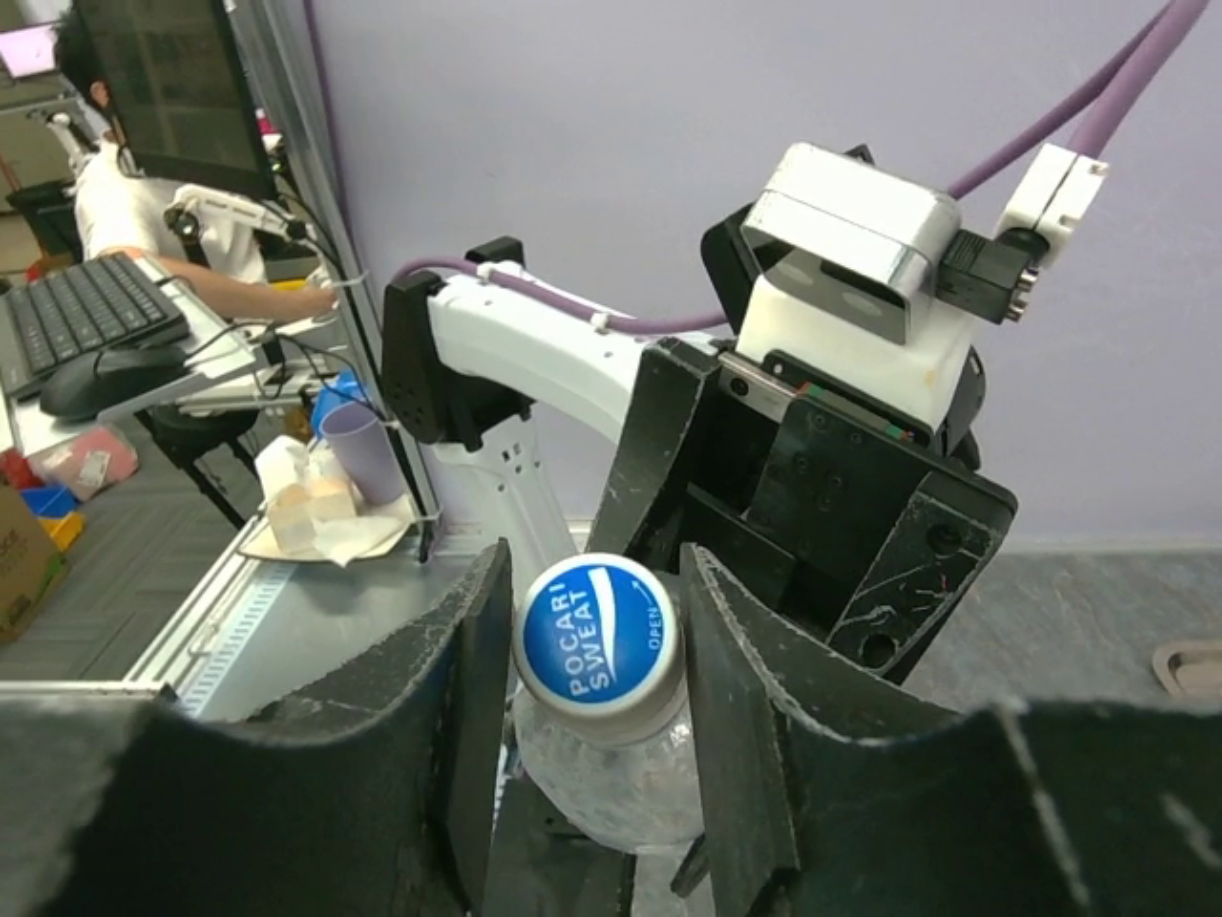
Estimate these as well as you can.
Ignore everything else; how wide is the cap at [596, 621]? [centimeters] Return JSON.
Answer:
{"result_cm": 2.9}
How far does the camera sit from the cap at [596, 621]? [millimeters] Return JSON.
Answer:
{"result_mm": 128}
